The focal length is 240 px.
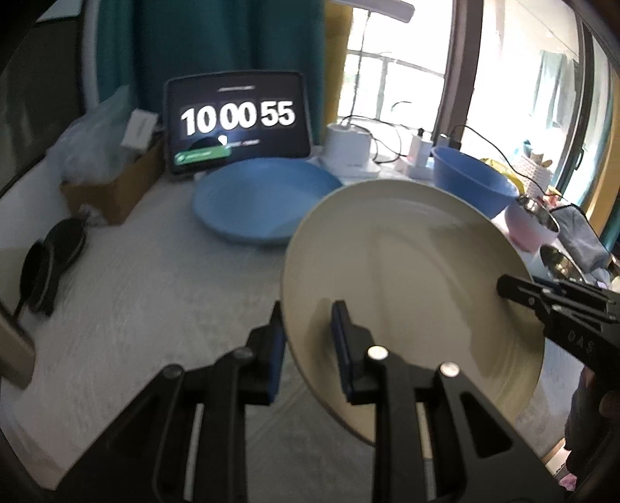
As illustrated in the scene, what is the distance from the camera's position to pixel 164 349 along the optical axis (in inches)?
5.83

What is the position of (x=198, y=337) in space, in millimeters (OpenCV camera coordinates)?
(-84, 68, 161)

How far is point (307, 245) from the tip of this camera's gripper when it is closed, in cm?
4.0

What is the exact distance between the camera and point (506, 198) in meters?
0.246

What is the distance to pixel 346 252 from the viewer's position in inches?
6.12

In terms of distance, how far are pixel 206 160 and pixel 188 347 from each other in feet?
0.932

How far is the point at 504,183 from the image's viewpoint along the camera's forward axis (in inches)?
11.85

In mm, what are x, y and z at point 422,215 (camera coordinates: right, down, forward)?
(97, -29, 183)

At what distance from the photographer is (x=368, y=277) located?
0.490 ft

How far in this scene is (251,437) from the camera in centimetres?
11.3

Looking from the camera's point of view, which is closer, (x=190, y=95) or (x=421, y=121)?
(x=190, y=95)

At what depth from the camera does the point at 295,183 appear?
1.112 feet

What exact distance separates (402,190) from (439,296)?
9.3cm

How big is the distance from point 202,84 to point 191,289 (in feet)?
1.077

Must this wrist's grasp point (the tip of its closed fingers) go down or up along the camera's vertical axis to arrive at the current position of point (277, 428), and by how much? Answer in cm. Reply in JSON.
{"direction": "down", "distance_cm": 8.0}

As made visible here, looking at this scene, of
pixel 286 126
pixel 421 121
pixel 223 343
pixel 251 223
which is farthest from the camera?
pixel 421 121

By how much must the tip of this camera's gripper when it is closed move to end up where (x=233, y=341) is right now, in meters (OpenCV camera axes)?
(-0.056, 0.035, 0.032)

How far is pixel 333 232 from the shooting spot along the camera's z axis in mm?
159

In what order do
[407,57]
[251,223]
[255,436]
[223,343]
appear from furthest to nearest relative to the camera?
[407,57] > [251,223] > [223,343] > [255,436]

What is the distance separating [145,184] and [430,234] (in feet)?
1.243

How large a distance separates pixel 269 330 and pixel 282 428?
8.7cm

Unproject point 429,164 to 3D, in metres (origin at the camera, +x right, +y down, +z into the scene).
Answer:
(0.254, -0.177, 0.428)

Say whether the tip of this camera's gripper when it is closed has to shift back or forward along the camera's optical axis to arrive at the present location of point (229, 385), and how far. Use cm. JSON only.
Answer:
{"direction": "back", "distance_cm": 7.0}

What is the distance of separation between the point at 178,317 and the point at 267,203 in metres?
0.180

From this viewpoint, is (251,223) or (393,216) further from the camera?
(251,223)

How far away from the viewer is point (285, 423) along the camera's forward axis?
123 mm
